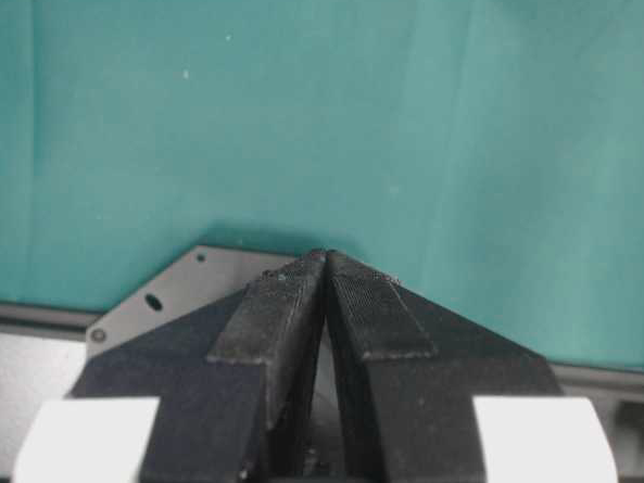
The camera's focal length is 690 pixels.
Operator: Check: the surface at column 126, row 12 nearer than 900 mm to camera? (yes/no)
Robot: yes
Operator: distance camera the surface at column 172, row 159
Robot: In camera coordinates, the surface at column 172, row 159 has a depth of 40 cm.
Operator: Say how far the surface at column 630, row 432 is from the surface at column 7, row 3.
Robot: Between the surface at column 630, row 432 and the surface at column 7, row 3, the distance is 47 cm.
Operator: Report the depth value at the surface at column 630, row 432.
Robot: In camera coordinates, the surface at column 630, row 432 has a depth of 46 cm.
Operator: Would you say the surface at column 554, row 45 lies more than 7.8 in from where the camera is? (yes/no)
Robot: yes
